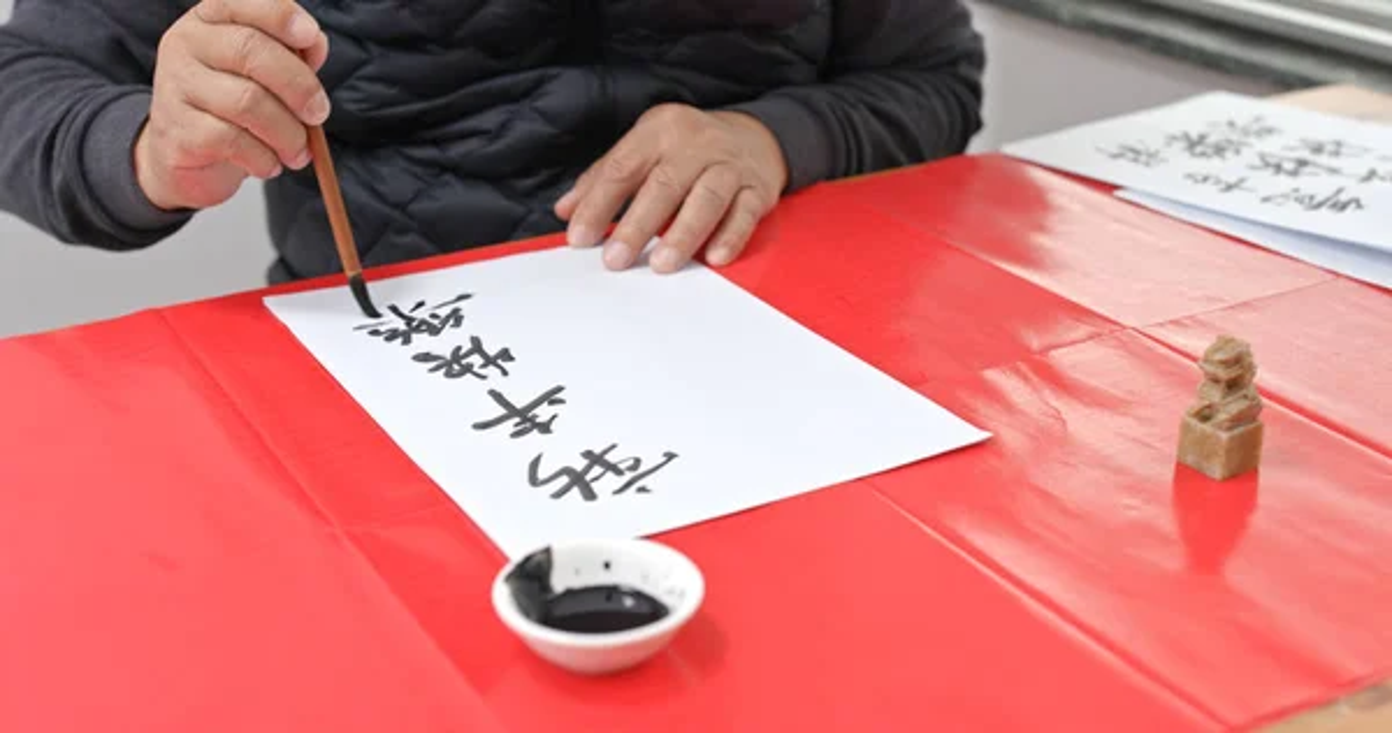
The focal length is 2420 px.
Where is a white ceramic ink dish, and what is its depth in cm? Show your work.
Pixel: (597, 571)
Endpoints: (504, 625), (704, 581)
Size in pixels = √((704 - 504)² + (625 - 581)²) = 205 px
Physical size ≈ 8.1 cm
Depth = focal length · physical size / size in pixels = 2420 · 8.1 / 205 = 95.6 cm
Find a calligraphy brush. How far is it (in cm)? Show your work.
Pixel: (339, 219)
Endpoints: (312, 126), (367, 316)
Size in pixels = √((367 - 312)² + (316 - 126)²) = 198 px
Physical size ≈ 10.3 cm
Depth = focal length · physical size / size in pixels = 2420 · 10.3 / 198 = 125.9 cm
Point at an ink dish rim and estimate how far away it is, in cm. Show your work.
Pixel: (602, 636)
Endpoints: (495, 611), (704, 590)
Size in pixels = √((704 - 495)² + (611 - 590)²) = 210 px
Physical size ≈ 8.2 cm
Depth = focal length · physical size / size in pixels = 2420 · 8.2 / 210 = 94.5 cm
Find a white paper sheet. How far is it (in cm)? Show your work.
Pixel: (615, 395)
Endpoints: (267, 305), (984, 437)
Size in pixels = √((984 - 267)² + (437 - 305)²) = 729 px
Physical size ≈ 35.0 cm
Depth = focal length · physical size / size in pixels = 2420 · 35.0 / 729 = 116.2 cm
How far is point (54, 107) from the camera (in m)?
1.42
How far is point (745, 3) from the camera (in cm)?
158.7
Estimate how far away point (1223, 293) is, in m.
1.32
